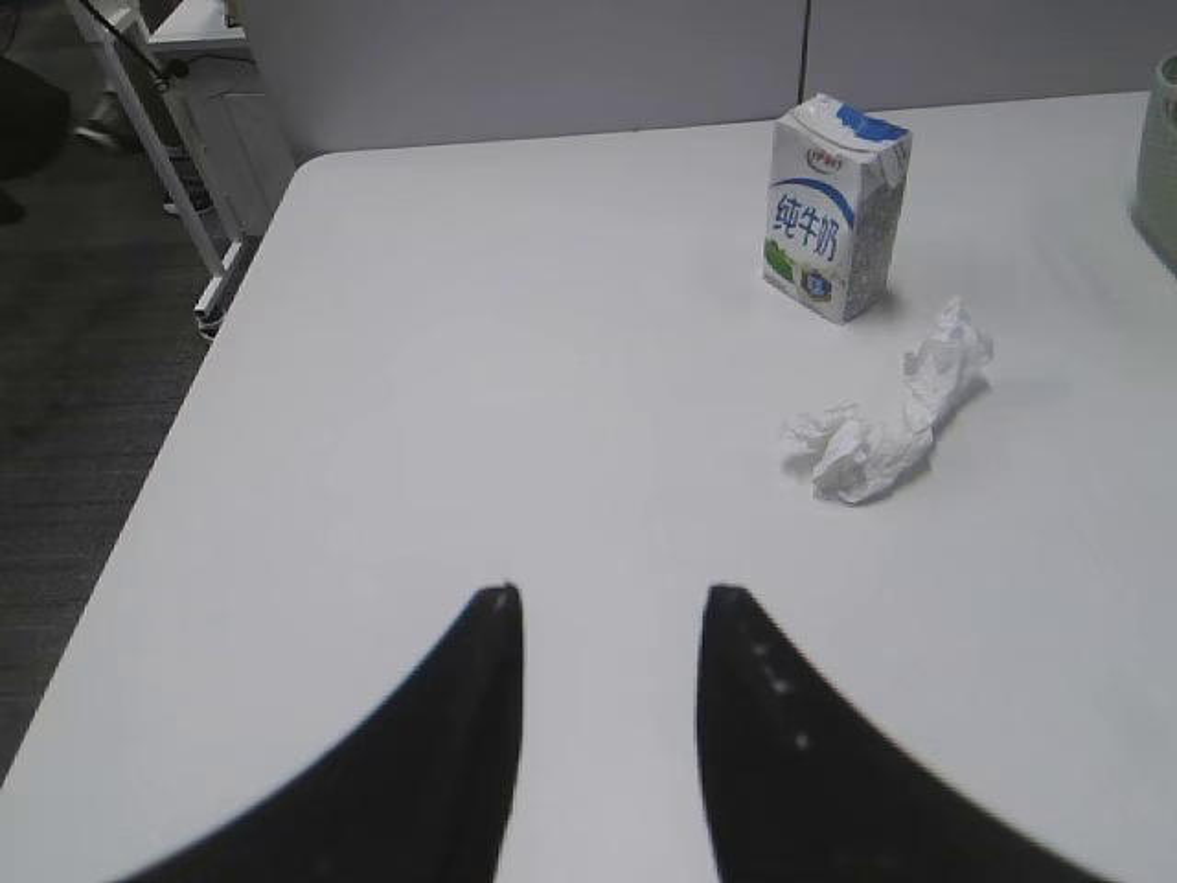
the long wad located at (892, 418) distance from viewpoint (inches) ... 18.0
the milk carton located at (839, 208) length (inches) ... 4.4
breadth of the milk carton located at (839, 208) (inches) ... 2.8
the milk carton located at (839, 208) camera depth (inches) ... 18.3
